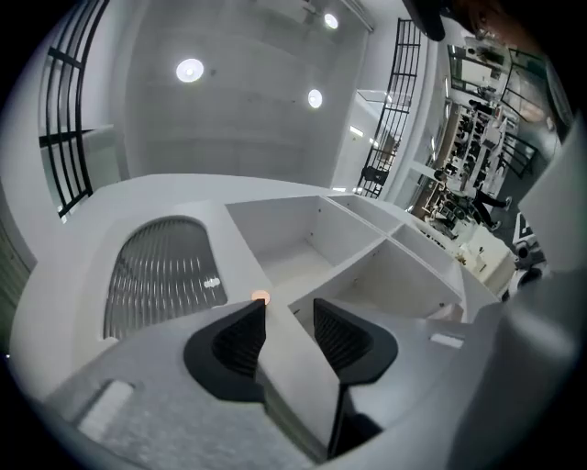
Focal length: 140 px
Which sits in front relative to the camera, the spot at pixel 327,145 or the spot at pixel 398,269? spot at pixel 398,269
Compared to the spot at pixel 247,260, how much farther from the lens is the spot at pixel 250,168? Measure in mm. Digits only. 4000
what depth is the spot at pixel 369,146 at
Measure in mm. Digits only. 4883
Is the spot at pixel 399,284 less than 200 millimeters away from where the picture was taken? no
